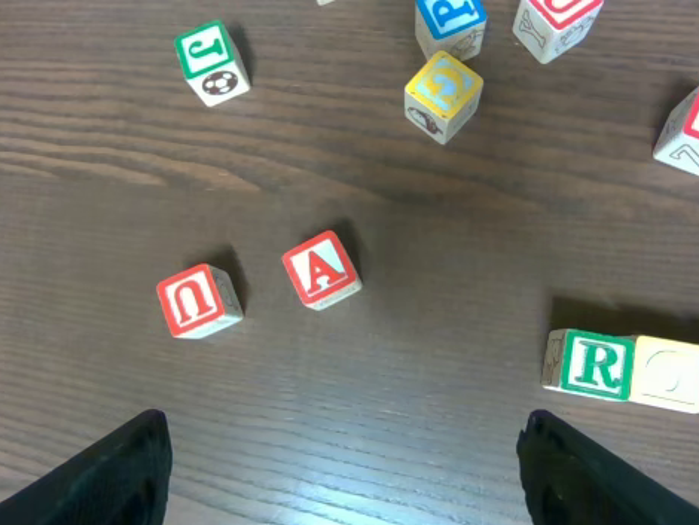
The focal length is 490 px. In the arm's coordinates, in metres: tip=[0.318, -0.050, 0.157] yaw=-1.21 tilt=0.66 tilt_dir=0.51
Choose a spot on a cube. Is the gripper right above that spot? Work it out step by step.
Cube: pixel (210, 58)
Going straight down, the gripper lands at: (374, 392)
Offset right in the picture ≈ -0.090 m
Offset up in the picture ≈ 0.183 m
Picture right, in the arm's axes = (cos(yaw), sin(yaw)) = (cos(-1.21), sin(-1.21)) = (0.353, -0.936)
Picture up, in the arm's axes = (-sin(yaw), cos(yaw)) = (0.936, 0.353)
Move = offset right · picture right + offset up · picture up = -0.090 · (0.353, -0.936) + 0.183 · (0.936, 0.353) = (0.140, 0.149) m
Target = tip + move = (0.318, -0.050) + (0.140, 0.149) = (0.458, 0.099) m
Length of the move = √(0.140² + 0.149²) = 0.204 m
Lined up (within 0.02 m)? 0.204 ≥ 0.02, so no
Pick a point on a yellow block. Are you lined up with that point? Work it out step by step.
Yellow block: pixel (445, 84)
Going straight down, the gripper lands at: (374, 392)
Offset right in the picture ≈ 0.039 m
Offset up in the picture ≈ 0.156 m
Picture right, in the arm's axes = (cos(yaw), sin(yaw)) = (cos(-1.21), sin(-1.21)) = (0.353, -0.936)
Picture up, in the arm's axes = (-sin(yaw), cos(yaw)) = (0.936, 0.353)
Move = offset right · picture right + offset up · picture up = 0.039 · (0.353, -0.936) + 0.156 · (0.936, 0.353) = (0.160, 0.019) m
Target = tip + move = (0.318, -0.050) + (0.160, 0.019) = (0.478, -0.031) m
Length of the move = √(0.160² + 0.019²) = 0.161 m
Lined up (within 0.02 m)? 0.161 ≥ 0.02, so no
